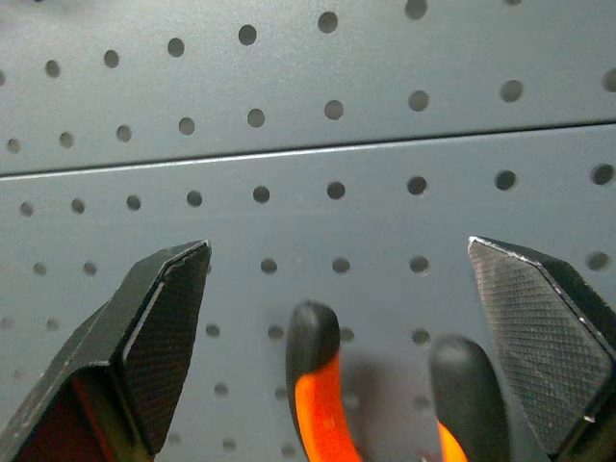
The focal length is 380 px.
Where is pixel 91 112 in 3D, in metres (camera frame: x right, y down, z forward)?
(-0.078, -0.044, 0.139)

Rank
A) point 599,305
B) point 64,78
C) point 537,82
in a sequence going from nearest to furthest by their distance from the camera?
1. point 599,305
2. point 537,82
3. point 64,78

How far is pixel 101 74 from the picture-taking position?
136 millimetres

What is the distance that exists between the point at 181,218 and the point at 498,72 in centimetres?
11.4

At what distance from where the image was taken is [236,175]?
0.133 m

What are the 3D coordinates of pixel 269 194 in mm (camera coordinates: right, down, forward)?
(-11, -12, 132)

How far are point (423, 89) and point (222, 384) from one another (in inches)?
4.95

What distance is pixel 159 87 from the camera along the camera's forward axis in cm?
13.3

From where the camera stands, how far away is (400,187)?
12.3 cm

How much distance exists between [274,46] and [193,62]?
0.029 meters

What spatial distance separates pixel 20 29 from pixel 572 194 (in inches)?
7.78

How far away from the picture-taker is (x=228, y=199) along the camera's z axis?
0.134 m

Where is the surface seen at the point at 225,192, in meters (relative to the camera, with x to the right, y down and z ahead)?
(-0.027, -0.014, 0.134)

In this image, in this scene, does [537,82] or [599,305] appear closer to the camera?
[599,305]

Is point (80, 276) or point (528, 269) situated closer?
point (528, 269)

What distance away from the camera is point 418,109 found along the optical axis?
11.8 centimetres

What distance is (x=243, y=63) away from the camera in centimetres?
12.6

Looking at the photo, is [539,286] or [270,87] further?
[270,87]

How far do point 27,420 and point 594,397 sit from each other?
8.6 centimetres

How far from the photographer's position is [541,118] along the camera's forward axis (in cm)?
11.2

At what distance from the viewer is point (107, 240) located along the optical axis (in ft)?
0.477

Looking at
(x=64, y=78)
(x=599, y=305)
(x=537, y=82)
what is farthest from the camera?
(x=64, y=78)
